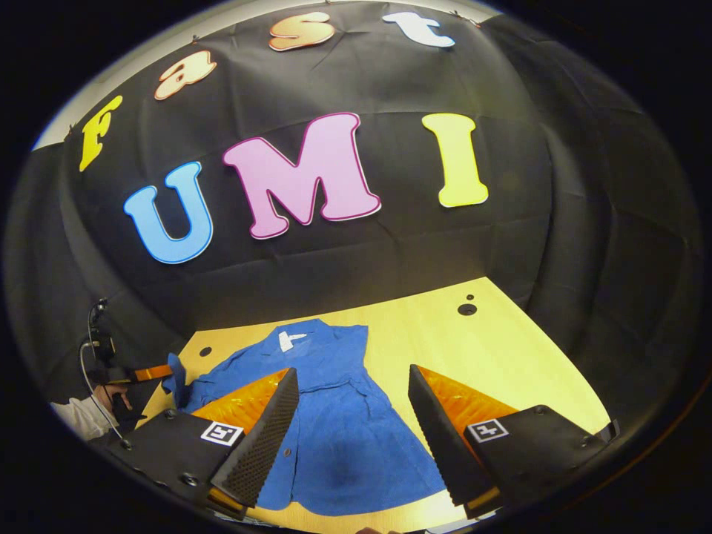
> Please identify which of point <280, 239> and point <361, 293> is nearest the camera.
Point <280, 239>
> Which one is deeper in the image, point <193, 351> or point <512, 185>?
Point <193, 351>
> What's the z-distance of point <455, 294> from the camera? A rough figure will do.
About 70 centimetres
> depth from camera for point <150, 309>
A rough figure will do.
About 67 centimetres
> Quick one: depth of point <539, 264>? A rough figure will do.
About 71 centimetres
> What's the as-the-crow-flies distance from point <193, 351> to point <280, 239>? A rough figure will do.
About 58 centimetres
